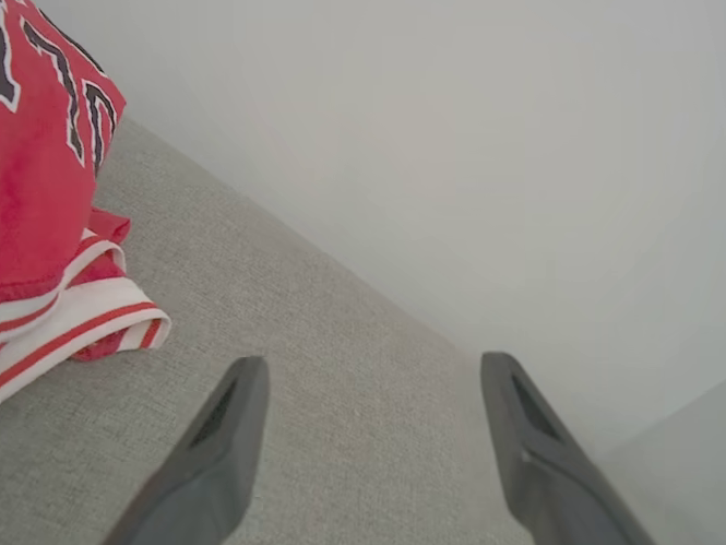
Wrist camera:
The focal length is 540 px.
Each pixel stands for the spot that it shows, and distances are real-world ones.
The segment joining the spot at (443,455) and the spot at (480,497) has a length of 3 cm.
The distance between the lens and the spot at (37,281) is 17 cm.
The spot at (266,107) and the spot at (592,359) sit about 50 cm from each other.
distance from the spot at (167,524) to the spot at (443,246) is roughly 54 cm
The offset in depth of the spot at (266,107) relative to the spot at (480,497) is 19 cm.
